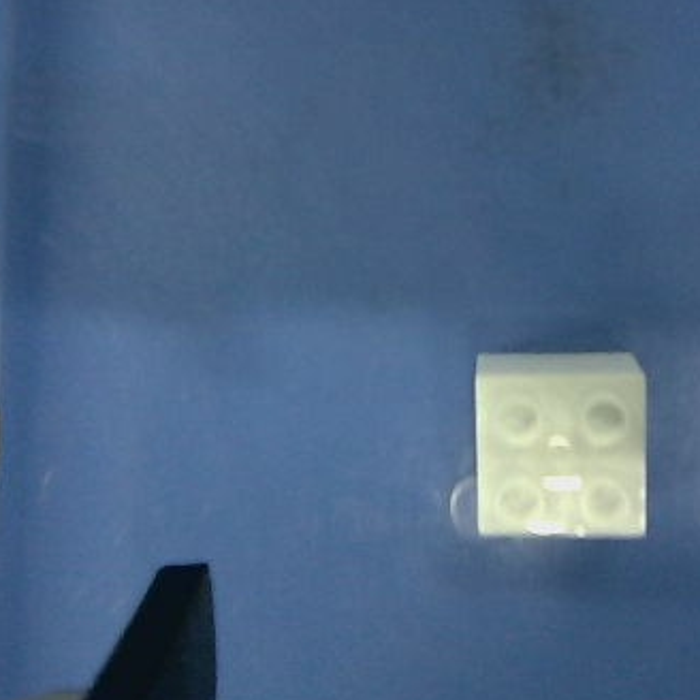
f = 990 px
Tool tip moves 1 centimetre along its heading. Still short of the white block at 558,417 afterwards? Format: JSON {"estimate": true}
